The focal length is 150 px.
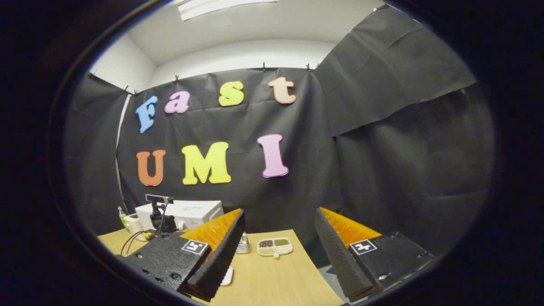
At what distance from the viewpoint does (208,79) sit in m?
0.980

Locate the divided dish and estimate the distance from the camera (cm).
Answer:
(275, 246), 53.2 cm

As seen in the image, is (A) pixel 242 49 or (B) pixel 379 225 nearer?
(B) pixel 379 225

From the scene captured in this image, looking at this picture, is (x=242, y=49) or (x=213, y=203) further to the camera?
(x=242, y=49)

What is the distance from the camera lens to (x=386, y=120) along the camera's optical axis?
0.507 metres

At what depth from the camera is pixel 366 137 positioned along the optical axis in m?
0.669

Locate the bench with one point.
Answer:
(274, 286)

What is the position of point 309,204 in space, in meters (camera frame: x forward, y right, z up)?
(0.895, 0.254, -0.394)

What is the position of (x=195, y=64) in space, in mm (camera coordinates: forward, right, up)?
(1455, -1084, 1411)

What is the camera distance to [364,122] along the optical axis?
65.0cm

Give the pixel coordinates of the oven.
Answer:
(188, 212)

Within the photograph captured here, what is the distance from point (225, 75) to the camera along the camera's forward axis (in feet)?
3.309

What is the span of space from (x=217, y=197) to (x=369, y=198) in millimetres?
940

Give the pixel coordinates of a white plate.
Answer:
(227,275)

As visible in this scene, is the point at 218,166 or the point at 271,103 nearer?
the point at 218,166

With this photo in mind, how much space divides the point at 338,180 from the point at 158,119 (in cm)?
148.8

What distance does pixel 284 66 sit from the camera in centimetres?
110.4

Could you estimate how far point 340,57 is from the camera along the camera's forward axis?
69.9cm

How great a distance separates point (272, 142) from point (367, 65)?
817mm

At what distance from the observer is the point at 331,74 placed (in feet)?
2.854

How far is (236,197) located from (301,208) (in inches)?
17.22
